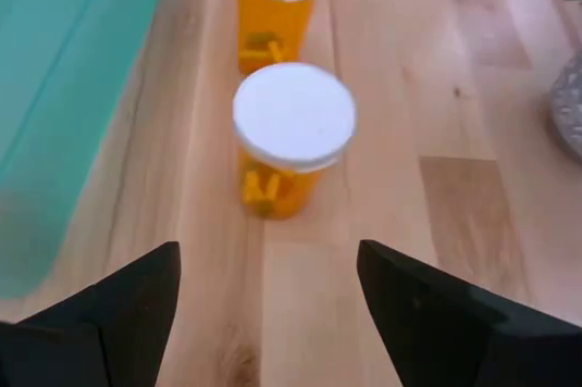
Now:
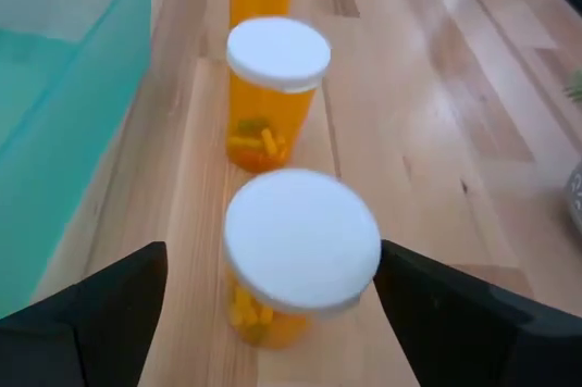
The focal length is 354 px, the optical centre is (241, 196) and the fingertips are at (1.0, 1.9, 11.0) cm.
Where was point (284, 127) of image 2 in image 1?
[288, 35]
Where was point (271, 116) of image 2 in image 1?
[276, 26]
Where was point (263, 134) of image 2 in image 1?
[270, 46]
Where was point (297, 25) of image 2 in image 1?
out of view
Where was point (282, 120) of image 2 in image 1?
[286, 27]
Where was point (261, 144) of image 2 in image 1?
[269, 55]
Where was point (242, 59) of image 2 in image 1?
out of view
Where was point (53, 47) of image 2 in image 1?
out of view
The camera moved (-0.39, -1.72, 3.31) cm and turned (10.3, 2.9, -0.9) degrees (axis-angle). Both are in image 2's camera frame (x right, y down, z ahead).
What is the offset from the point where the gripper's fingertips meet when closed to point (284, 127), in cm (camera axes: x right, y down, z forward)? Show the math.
In image 1: (288, 35)
Lens distortion: small
Without the rotation = (288, 35) rotated by (-10.3, -2.9, 0.9) degrees = (269, 108)
Shift in y = 108 - 127 = -19 px
Pixels from centre = 108 - 196 = -88 px
Depth = (focal length * move down - pixels from centre * move ahead) / shift = (354 * (-1.72) - (-88) * 3.31) / (-19) = (-608.88 - (-291.28)) / (-19) = -317.6 / (-19) = 16.7 cm
Right of the camera = (x - centre x) * depth / focal length = (284 - 241) * 16.7 / 354 = 2.0 cm
Down from the camera = (y - centre y) * depth / focal length = (127 - 196) * 16.7 / 354 = -3.3 cm
From the fingertips = (right, down, depth) - fingertips = (2.0, -3.3, 16.7) - (1.0, 1.9, 11.0) = (1.0, -5.2, 5.7) cm
If I closed now, would that point be between the fingertips? no
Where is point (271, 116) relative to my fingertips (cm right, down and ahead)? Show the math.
In image 1: (276, 26)
Lens distortion: small, but there's too little parallax to triangulate reliably
Depth by eye: about 16.0 cm
Right of the camera = (x - centre x) * depth / focal length = (271 - 241) * 16.0 / 354 = 1.4 cm
Down from the camera = (y - centre y) * depth / focal length = (116 - 196) * 16.0 / 354 = -3.6 cm
From the fingertips = (right, down, depth) - fingertips = (1.4, -3.6, 16.0) - (1.0, 1.9, 11.0) = (0.4, -5.5, 5.0) cm
If I closed now, would that point be between the fingertips? no
